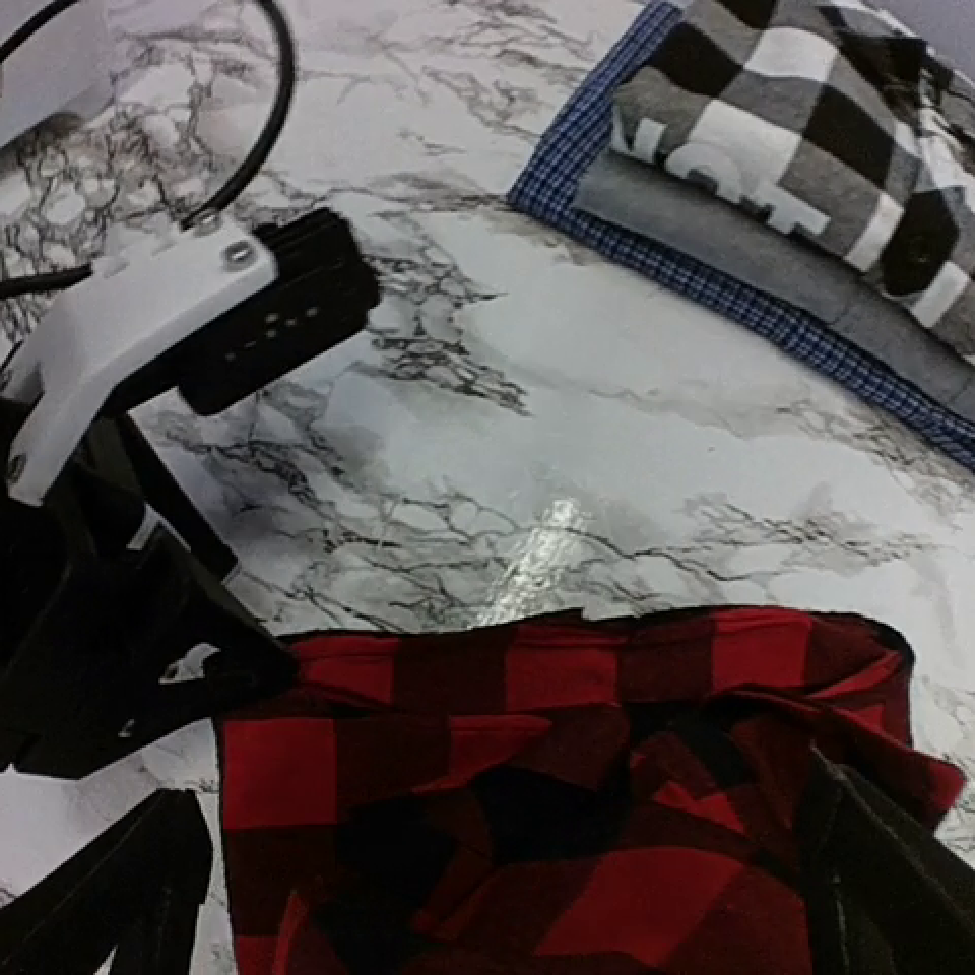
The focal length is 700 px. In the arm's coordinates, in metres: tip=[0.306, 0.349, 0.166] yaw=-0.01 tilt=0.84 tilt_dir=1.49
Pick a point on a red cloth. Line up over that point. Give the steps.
Red cloth: pixel (555, 793)
Going straight down, the gripper lands at: (458, 791)
Gap right in the picture ≈ 0.029 m
Gap up in the picture ≈ -0.001 m
Picture right, in the arm's axes = (cos(yaw), sin(yaw)) = (cos(-0.01), sin(-0.01)) = (1.000, -0.010)
Picture up, in the arm's axes = (-sin(yaw), cos(yaw)) = (0.010, 1.000)
Move = gap right * picture right + gap up * picture up = 0.029 * (1.000, -0.010) + (-0.001) * (0.010, 1.000) = (0.029, -0.001) m
New position = tip + move = (0.306, 0.349) + (0.029, -0.001) = (0.335, 0.348) m
Distance to move = sqrt(0.029^2 + (-0.001)^2) = 0.029 m
Lined up before the move (within 0.02 m)? 0.029 >= 0.02, so no
